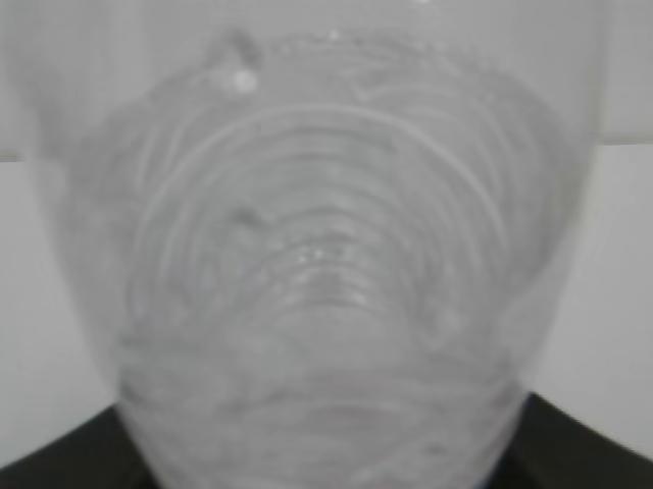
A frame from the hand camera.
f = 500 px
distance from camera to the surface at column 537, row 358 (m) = 0.27
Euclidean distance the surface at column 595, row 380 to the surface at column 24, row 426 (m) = 0.29
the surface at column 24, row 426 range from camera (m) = 0.26
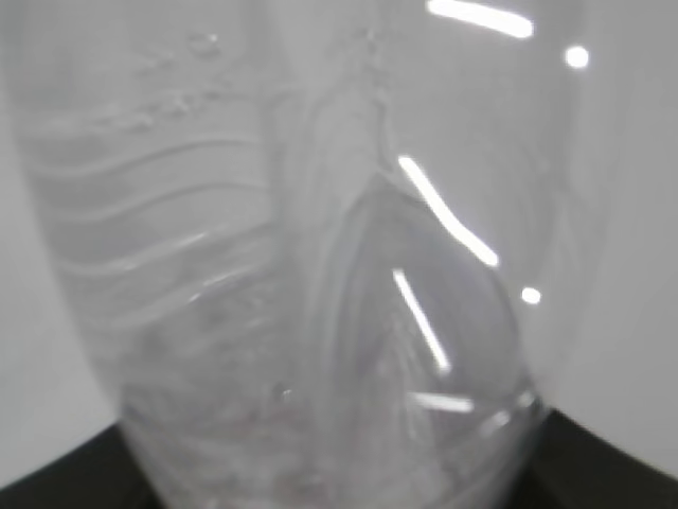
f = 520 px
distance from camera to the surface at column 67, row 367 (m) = 0.33
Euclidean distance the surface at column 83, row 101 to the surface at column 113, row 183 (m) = 0.05
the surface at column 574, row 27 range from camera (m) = 0.37
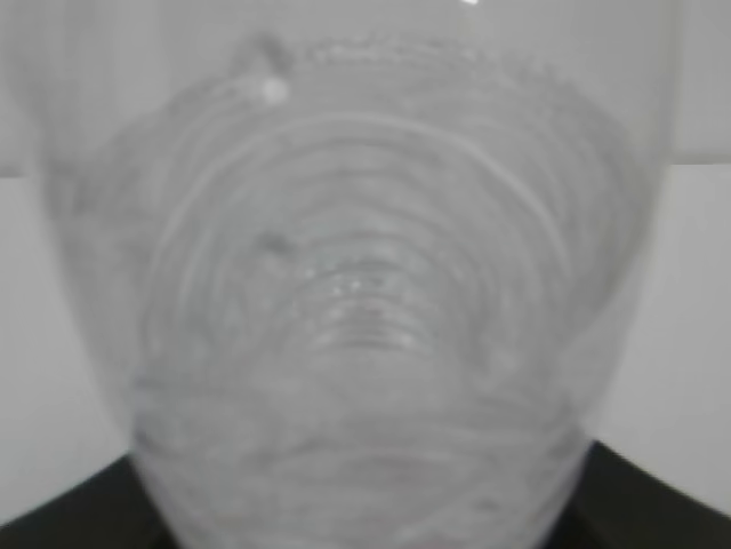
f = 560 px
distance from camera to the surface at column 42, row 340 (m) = 0.33
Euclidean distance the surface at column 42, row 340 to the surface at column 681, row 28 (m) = 0.44
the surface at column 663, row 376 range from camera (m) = 0.27
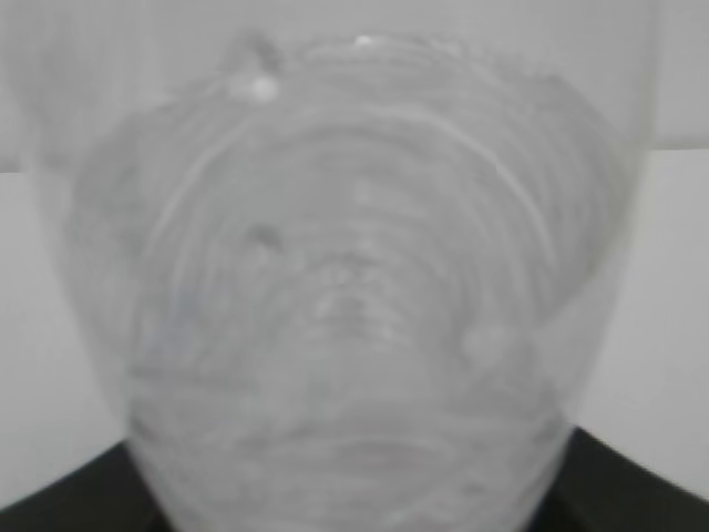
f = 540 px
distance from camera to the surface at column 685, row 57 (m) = 0.38
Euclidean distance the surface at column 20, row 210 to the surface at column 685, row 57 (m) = 0.50
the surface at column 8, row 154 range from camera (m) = 0.46
